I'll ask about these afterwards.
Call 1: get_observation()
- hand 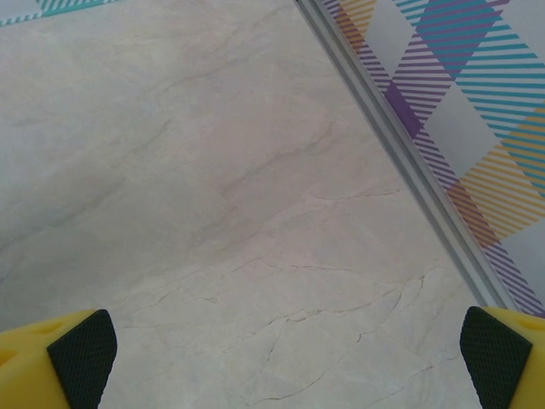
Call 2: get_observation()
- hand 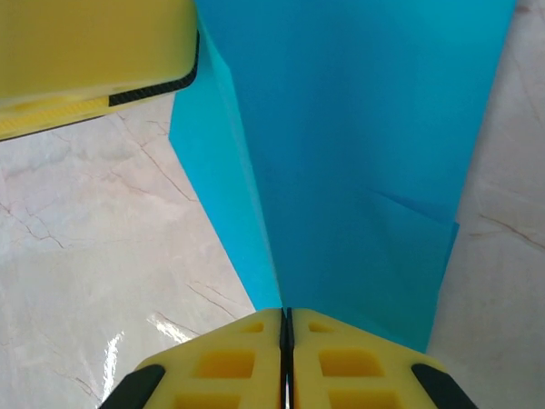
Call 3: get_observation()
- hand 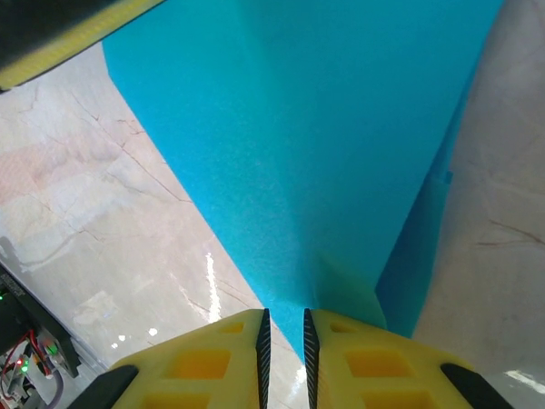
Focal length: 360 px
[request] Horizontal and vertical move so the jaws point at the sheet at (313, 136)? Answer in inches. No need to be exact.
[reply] Right 0 in, up 2 in
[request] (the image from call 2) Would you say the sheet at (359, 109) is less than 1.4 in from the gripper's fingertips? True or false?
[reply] False
